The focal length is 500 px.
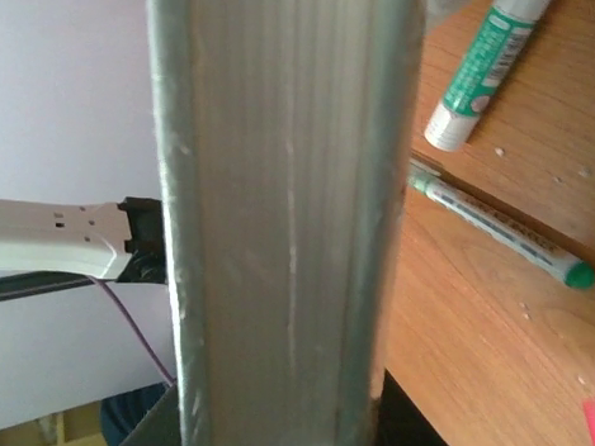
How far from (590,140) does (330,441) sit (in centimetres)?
17.5

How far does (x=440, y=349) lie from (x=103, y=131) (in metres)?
0.640

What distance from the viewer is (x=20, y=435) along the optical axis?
119.21 inches

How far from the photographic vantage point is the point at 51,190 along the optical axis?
0.774 meters

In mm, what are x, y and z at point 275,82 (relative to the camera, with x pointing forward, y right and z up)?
(51, -2, 15)

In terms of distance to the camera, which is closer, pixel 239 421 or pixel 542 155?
pixel 239 421

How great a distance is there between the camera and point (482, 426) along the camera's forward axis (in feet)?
0.890

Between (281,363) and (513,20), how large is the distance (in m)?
0.186

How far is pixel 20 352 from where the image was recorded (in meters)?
0.915

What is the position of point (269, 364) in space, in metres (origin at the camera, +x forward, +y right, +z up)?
(0.062, -0.003, -0.017)

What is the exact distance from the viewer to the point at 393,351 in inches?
13.34

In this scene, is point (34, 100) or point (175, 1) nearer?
point (175, 1)

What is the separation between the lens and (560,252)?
20.4 cm

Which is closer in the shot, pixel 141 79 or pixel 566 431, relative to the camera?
pixel 566 431

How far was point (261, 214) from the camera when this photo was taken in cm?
5.5

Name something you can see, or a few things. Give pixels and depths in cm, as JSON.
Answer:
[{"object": "green-and-white glue stick", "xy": [491, 58], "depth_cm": 20.6}, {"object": "green cap", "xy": [581, 275], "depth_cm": 19.6}]

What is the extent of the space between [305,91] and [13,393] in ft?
3.668

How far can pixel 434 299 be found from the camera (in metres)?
0.291
